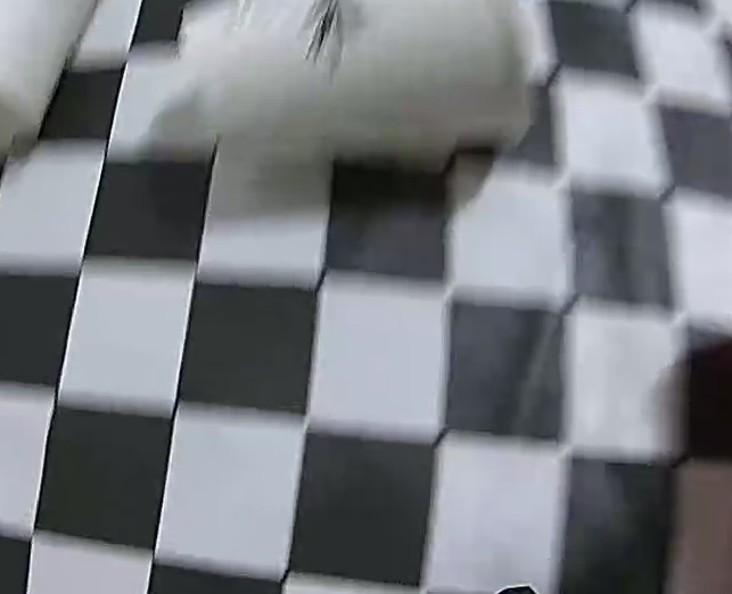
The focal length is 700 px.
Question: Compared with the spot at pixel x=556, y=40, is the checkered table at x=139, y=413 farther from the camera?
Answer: no

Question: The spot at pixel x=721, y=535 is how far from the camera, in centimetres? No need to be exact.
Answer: I'd estimate 20 cm.

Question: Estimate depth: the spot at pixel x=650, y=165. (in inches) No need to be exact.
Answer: About 10 in from the camera.

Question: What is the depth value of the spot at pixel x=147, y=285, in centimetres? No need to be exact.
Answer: 22 cm or so.

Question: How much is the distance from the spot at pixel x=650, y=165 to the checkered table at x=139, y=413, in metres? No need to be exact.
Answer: About 0.20 m, straight-line.

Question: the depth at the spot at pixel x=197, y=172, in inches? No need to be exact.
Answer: I'd estimate 9 in.

